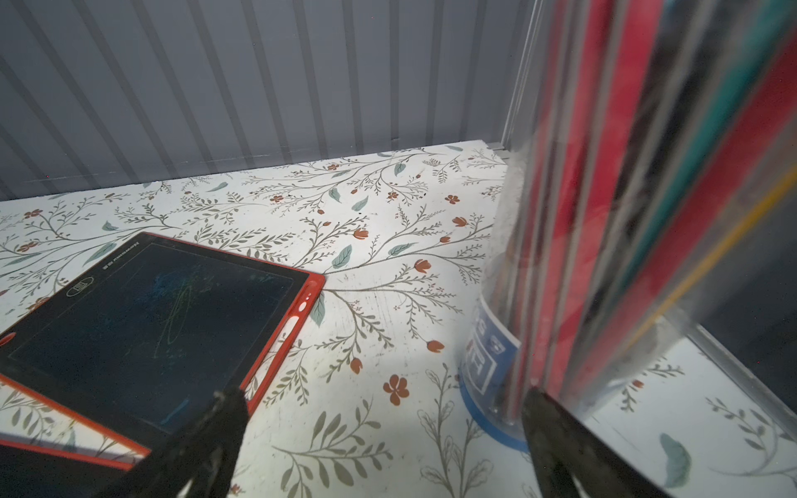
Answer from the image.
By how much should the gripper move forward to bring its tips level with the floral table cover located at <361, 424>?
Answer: Around 0.041 metres
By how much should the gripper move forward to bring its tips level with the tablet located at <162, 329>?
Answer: Around 0.097 metres
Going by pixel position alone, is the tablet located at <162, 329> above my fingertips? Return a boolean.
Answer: True
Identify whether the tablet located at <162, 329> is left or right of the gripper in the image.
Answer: Left
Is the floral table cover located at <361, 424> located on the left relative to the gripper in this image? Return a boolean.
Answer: True
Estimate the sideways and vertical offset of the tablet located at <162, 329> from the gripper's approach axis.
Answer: 0.170 metres to the left; 0.059 metres down
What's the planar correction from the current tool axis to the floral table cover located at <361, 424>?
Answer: 0.016 metres to the left; 0.075 metres down
